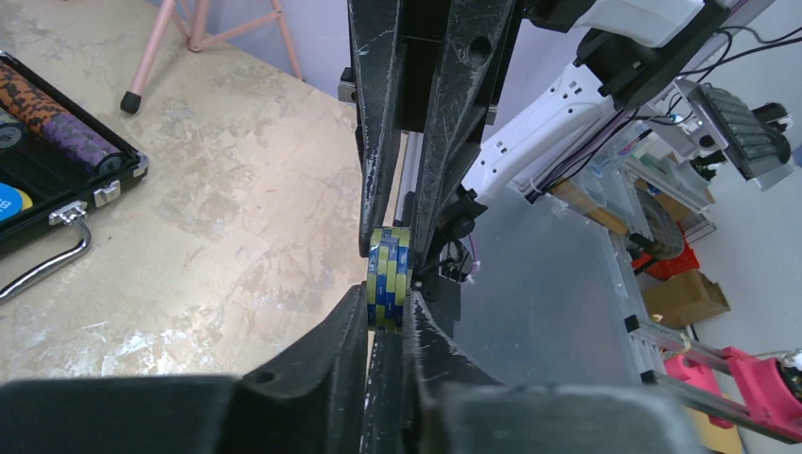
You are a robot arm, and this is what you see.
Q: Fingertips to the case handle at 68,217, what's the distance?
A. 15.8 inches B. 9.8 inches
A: A.
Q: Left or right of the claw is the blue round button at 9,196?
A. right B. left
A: B.
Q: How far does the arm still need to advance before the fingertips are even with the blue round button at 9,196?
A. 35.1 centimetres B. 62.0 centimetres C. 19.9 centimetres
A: C.
